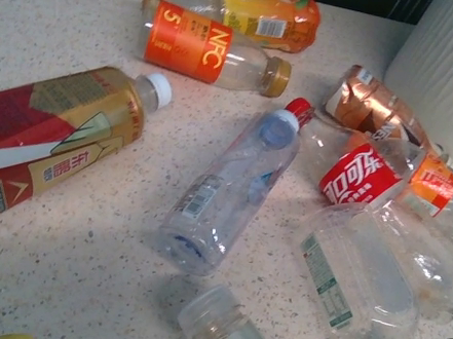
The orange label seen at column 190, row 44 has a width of 0.07 meters.
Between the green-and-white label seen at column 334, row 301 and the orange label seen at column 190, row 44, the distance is 0.27 meters.
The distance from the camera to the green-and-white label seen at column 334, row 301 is 0.30 meters.
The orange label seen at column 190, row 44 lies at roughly 0.38 meters from the camera.
